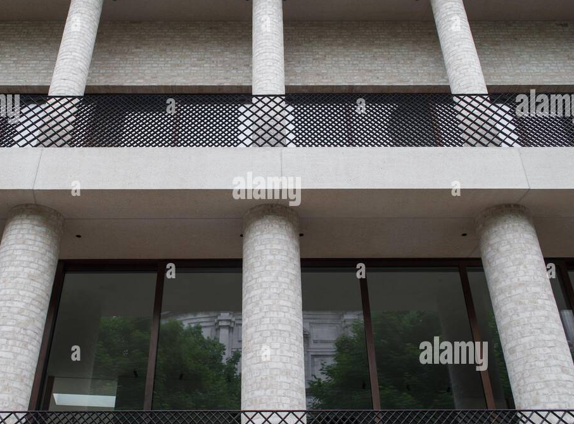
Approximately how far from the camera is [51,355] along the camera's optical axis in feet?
31.7

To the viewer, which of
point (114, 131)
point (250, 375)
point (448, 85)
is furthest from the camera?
point (448, 85)

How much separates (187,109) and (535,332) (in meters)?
6.16

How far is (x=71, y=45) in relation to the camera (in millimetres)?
10600

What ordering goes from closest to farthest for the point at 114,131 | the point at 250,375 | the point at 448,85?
the point at 250,375 → the point at 114,131 → the point at 448,85

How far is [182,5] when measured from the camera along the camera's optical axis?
13.3 m

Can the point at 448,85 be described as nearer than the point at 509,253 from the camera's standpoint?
No

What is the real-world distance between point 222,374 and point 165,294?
1818mm

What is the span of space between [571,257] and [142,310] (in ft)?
25.6

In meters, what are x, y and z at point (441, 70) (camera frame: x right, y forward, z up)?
(3.39, 13.13, 3.11)

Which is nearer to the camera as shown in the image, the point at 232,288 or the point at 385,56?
the point at 232,288

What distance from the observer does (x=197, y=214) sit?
30.0ft

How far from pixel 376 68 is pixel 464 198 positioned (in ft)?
17.1

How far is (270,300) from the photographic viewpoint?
8.07m

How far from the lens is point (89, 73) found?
12.7 metres

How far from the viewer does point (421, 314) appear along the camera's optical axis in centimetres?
1028

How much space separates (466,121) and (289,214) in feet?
11.4

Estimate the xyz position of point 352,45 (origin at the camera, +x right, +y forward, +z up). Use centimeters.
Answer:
(149, 1355, 380)

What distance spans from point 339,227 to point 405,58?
5.47 metres

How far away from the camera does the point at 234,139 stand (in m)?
9.31

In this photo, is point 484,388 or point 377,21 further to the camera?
point 377,21

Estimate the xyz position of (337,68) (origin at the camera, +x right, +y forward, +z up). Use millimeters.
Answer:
(1104, 13075, 3155)

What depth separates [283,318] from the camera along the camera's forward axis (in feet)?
26.2
